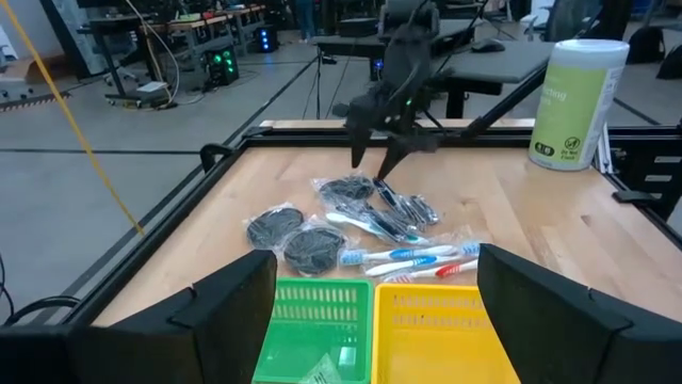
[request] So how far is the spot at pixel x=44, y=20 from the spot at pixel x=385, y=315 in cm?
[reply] 666.2 cm.
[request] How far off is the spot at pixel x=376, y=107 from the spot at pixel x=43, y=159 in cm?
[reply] 376.6 cm.
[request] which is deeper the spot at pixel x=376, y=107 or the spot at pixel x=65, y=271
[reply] The spot at pixel x=65, y=271.
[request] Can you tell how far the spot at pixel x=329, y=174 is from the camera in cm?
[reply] 67.9 cm.
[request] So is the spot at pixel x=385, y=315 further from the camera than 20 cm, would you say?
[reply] Yes.
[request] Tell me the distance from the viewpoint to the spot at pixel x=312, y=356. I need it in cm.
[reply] 35.0 cm.
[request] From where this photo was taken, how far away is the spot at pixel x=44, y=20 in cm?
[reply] 480.0 cm.
